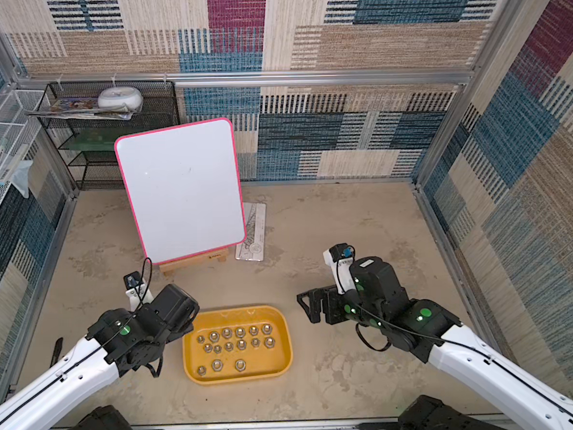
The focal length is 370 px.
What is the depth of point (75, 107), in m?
0.93
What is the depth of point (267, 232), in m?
1.10
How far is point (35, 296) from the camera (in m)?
1.03
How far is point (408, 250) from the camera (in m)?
1.06
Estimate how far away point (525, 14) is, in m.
0.82
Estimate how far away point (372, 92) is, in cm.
102.0
